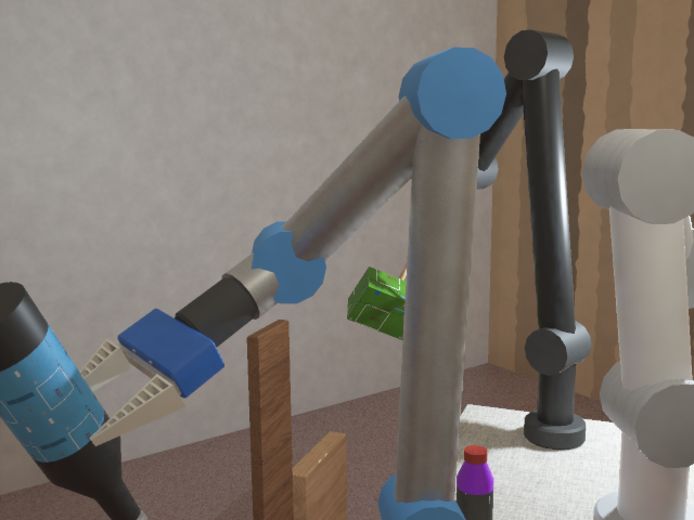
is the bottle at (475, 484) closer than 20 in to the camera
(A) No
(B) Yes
(A) No
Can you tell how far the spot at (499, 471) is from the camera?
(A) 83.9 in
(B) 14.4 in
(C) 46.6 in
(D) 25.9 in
(C) 46.6 in
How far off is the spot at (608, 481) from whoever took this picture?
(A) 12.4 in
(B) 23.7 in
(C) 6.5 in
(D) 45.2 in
(D) 45.2 in
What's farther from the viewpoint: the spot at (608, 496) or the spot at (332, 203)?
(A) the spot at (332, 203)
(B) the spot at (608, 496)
(B) the spot at (608, 496)
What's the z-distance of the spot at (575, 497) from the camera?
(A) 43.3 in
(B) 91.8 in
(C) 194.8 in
(A) 43.3 in
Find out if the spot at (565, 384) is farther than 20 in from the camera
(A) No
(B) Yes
(B) Yes
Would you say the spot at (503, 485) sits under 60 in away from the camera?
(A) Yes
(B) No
(A) Yes
